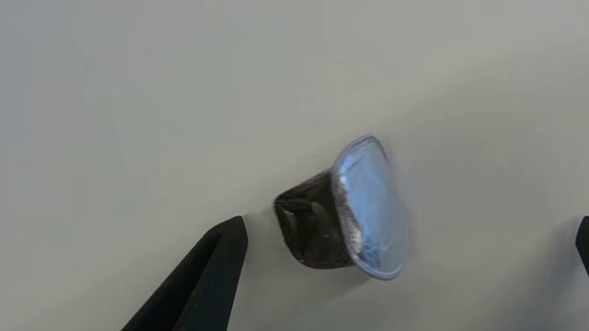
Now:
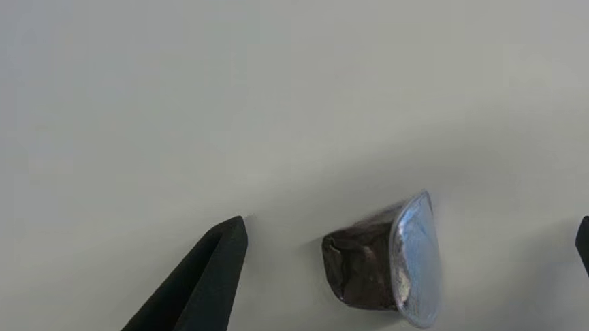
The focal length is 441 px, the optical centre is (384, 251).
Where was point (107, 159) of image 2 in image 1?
[51, 154]
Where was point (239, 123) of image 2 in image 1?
[175, 98]
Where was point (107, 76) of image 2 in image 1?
[34, 69]
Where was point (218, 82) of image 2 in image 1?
[146, 57]
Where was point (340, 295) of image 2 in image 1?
[300, 258]
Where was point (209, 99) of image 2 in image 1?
[140, 77]
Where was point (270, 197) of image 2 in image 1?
[219, 170]
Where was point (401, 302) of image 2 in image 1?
[355, 254]
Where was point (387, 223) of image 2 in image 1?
[328, 173]
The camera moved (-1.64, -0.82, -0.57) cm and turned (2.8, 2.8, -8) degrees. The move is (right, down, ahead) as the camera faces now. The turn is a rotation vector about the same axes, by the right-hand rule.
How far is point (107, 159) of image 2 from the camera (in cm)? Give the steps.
Same point in image 1: (51, 154)
Lens distortion: small
Corrected for the turn = (51, 154) rotated by (-2.8, -2.8, 8) degrees = (36, 125)
Shift in x = 36 − 107 = -71 px
Pixels from centre = 36 − 384 = -348 px
Depth = (focal length × move right − pixels from centre × move ahead) ÷ shift = (441 × (-1.64) − (-348) × (-0.57)) ÷ (-71) = (-723.24 − 198.36) ÷ (-71) = -921.6 ÷ (-71) = 13.0 cm
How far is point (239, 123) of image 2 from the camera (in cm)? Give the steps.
Same point in image 1: (175, 98)
Lens distortion: small
Corrected for the turn = (175, 98) rotated by (-2.8, -2.8, 8) degrees = (174, 89)
Shift in x = 174 − 239 = -65 px
Pixels from centre = 174 − 384 = -210 px
Depth = (focal length × move right − pixels from centre × move ahead) ÷ shift = (441 × (-1.64) − (-210) × (-0.57)) ÷ (-65) = (-723.24 − 119.7) ÷ (-65) = -842.94 ÷ (-65) = 13.0 cm
